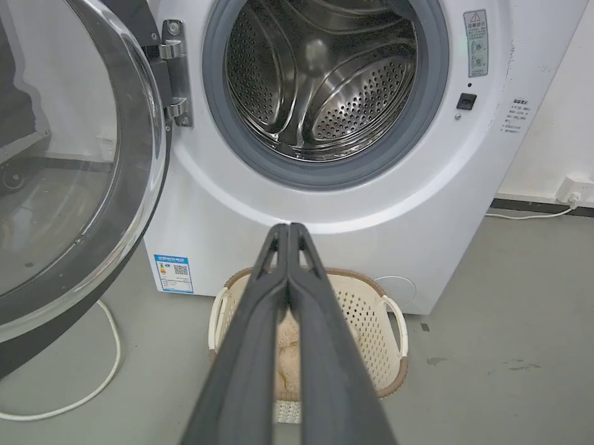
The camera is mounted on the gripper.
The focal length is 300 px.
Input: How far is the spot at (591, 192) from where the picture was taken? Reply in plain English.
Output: I'd estimate 1043 millimetres.
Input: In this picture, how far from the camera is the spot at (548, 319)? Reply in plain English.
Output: Depth: 722 millimetres.
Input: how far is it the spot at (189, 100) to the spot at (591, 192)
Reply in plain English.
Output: The distance is about 1362 millimetres.
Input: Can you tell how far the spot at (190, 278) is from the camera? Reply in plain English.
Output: 630 millimetres or so.
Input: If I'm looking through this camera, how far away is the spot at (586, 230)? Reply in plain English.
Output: 1041 millimetres, roughly.
